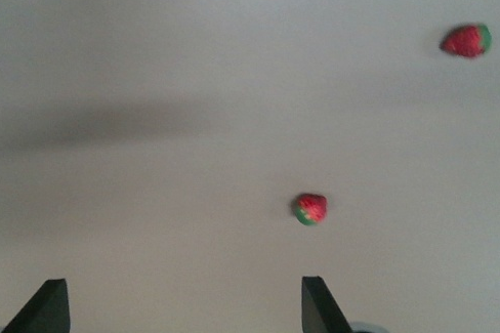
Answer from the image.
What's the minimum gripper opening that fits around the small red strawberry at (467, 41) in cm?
Best guess: 3 centimetres.
